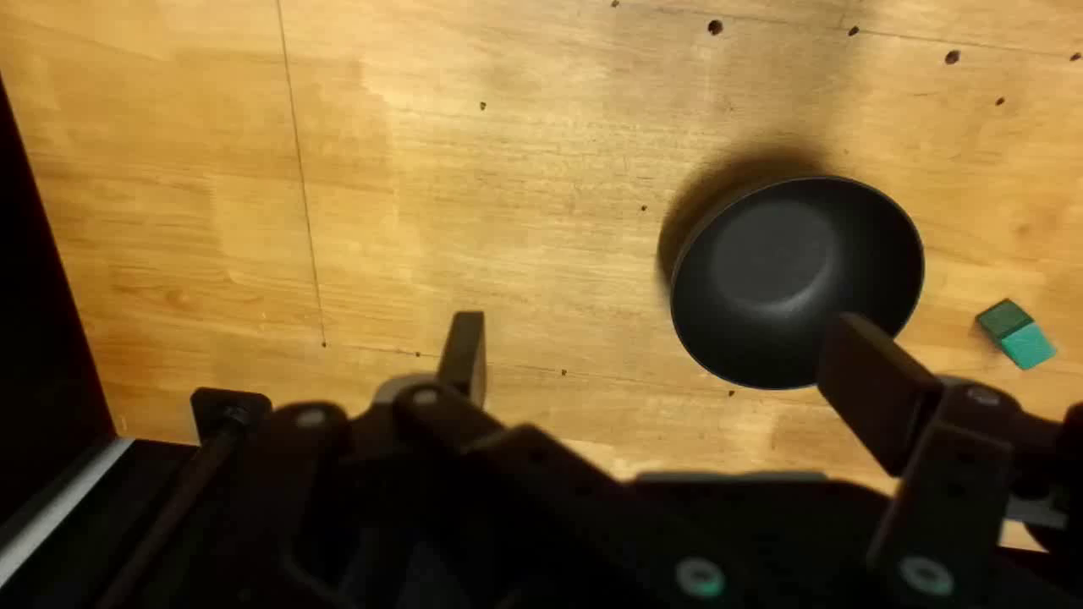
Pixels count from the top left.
Question: How much does the green block at [1013, 331] measure along its longest side? Round it.
Answer: 0.06 metres.

